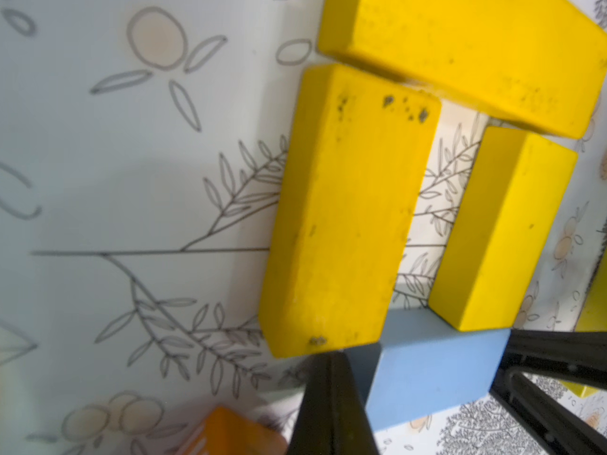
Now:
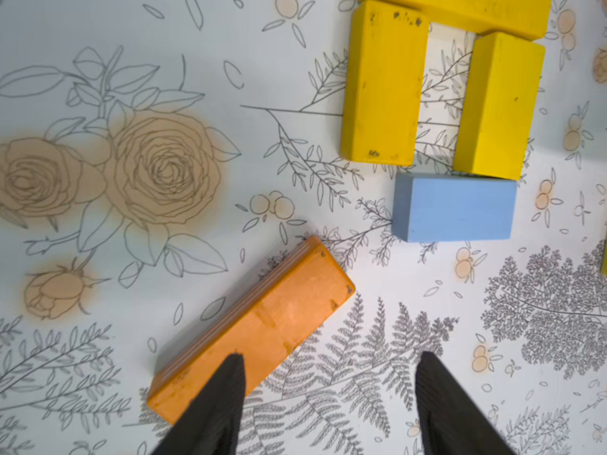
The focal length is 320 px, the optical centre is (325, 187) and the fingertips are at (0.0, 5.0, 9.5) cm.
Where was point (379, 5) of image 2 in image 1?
[359, 79]
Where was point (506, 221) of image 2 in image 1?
[486, 377]
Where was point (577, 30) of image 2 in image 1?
[598, 114]
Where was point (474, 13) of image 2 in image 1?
[507, 103]
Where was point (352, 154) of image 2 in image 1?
[280, 341]
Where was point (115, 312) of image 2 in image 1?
out of view
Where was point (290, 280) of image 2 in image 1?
out of view
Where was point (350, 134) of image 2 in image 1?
[279, 307]
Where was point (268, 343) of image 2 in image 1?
out of view
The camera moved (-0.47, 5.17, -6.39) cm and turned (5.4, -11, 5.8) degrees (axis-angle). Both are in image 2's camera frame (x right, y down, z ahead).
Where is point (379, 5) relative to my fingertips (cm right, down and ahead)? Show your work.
Match in image 1: (359, 79)
Lens distortion: small, but non-square pixels can throw off triangulation
Depth by eye ~ 12.4 cm
Right of the camera ~ 2.1 cm
Down from the camera ~ -6.6 cm
From the fingertips = (right, down, depth) - fingertips = (2.1, -6.6, 12.4) - (0.0, 5.0, 9.5) = (2.1, -11.6, 2.9) cm
Would closing now pinch that exact spot? no
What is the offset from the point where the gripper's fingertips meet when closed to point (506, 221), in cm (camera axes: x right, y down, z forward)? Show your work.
Match in image 1: (486, 377)
Lens distortion: small
Corrected for the turn = (486, 377) rotated by (-5.4, 11, -5.8) degrees = (613, 427)
Disparity in y = 427 - 221 = 206 px
Pixels from centre = 427 - 187 = 240 px
Depth = (focal length * move down - pixels from centre * move ahead) / disparity = (320 * 5.17 - 240 * (-6.39)) / 206 = (1654.4 - (-1533.6)) / 206 = 3188 / 206 = 15.5 cm
Right of the camera = (x - centre x) * depth / focal length = (506 - 325) * 15.5 / 320 = 8.8 cm
Down from the camera = (y - centre y) * depth / focal length = (221 - 187) * 15.5 / 320 = 1.6 cm
From the fingertips = (right, down, depth) - fingertips = (8.8, 1.6, 15.5) - (0.0, 5.0, 9.5) = (8.8, -3.4, 6.0) cm
Would closing now pinch that exact spot? no
